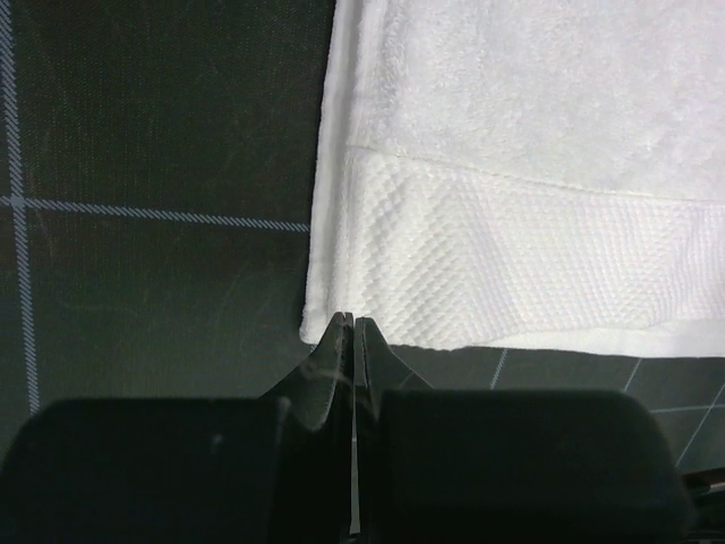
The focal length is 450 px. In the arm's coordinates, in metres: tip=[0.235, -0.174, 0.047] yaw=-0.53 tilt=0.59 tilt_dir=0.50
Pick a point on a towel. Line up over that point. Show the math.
Towel: at (519, 181)
Spot straight below the gripper: (328, 292)
Error right in the image ≈ 0.083 m
Error up in the image ≈ 0.040 m
Image right, in the arm's axes = (cos(yaw), sin(yaw)) = (cos(-0.53), sin(-0.53)) = (0.863, -0.506)
Image up, in the arm's axes = (-sin(yaw), cos(yaw)) = (0.506, 0.863)
Move = error right × image right + error up × image up = 0.083 × (0.863, -0.506) + 0.040 × (0.506, 0.863) = (0.092, -0.007) m
New position = tip + move = (0.235, -0.174) + (0.092, -0.007) = (0.327, -0.181) m
Length of the move = √(0.092² + (-0.007)²) = 0.092 m
Lined up before moving (within 0.02 m)? 0.092 ≥ 0.02, so no
